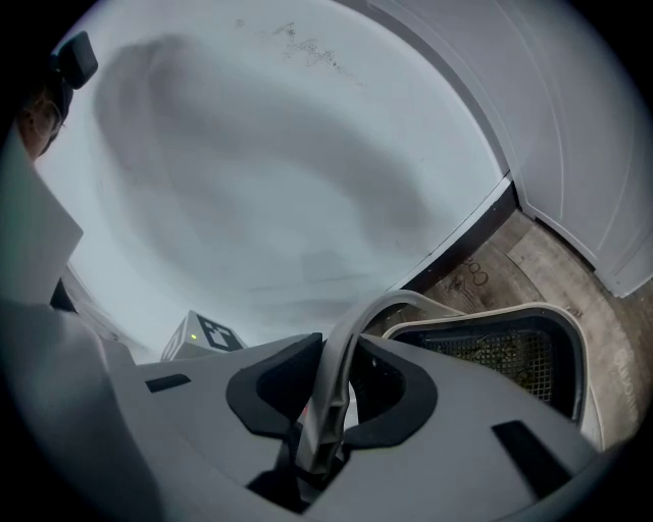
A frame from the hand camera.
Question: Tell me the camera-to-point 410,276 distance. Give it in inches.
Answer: 12.4

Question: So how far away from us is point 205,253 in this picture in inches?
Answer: 10.0

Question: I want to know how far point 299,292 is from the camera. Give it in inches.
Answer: 13.1

